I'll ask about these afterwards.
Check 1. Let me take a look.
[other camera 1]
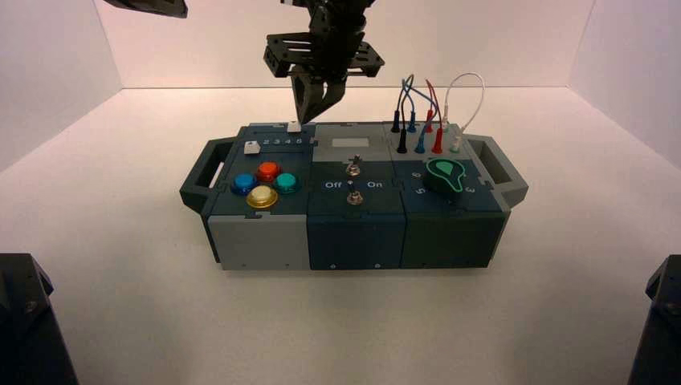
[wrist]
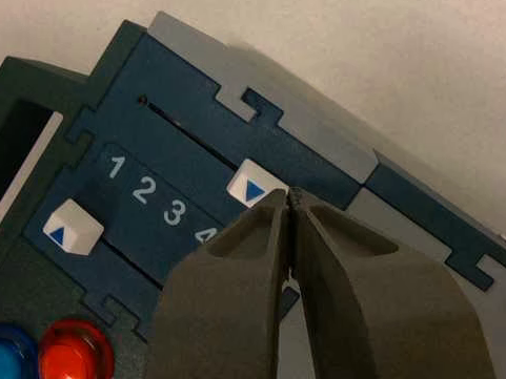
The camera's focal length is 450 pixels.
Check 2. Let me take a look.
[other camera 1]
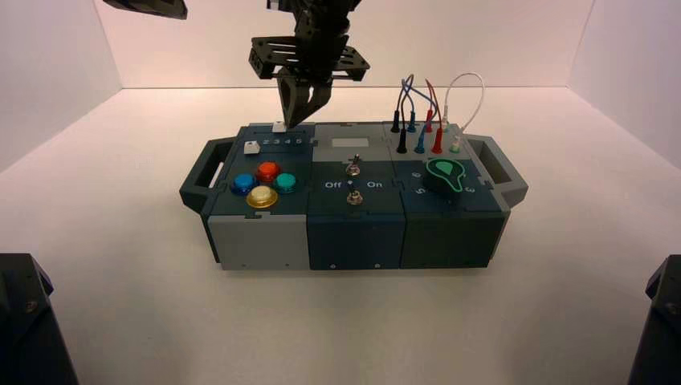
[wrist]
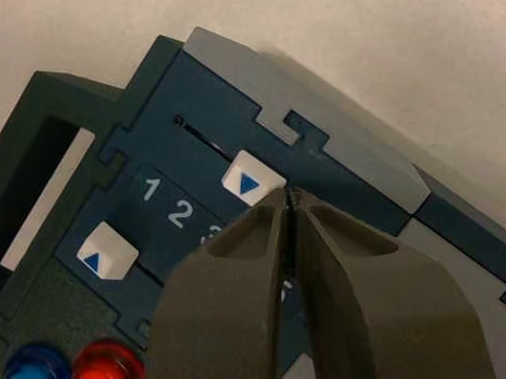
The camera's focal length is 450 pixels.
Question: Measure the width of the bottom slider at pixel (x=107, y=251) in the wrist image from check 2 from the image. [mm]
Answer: 20

